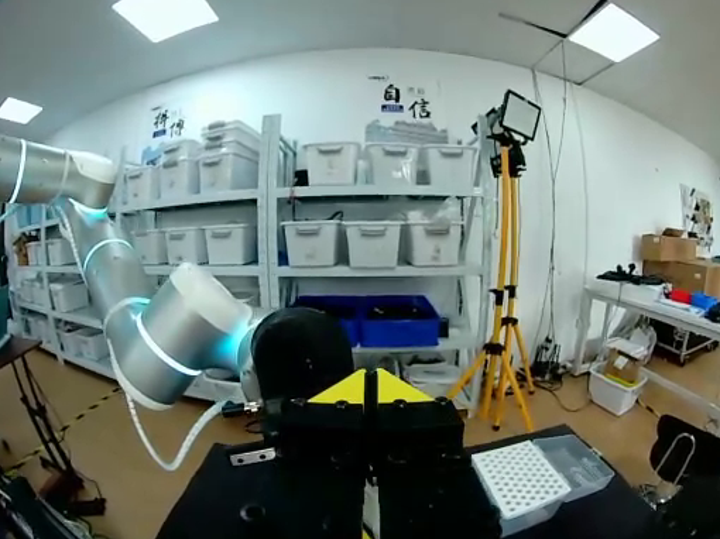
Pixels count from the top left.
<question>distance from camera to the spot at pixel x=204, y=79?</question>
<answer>6.3ft.</answer>
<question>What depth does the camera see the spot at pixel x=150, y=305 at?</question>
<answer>0.9ft.</answer>
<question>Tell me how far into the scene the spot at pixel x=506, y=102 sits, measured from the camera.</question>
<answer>3.6ft.</answer>
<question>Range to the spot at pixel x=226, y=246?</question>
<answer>5.2ft.</answer>
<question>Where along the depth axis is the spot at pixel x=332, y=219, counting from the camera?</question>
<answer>5.3ft.</answer>
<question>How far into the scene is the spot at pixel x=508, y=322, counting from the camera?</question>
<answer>5.4ft.</answer>
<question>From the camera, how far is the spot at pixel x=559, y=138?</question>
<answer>6.3ft.</answer>
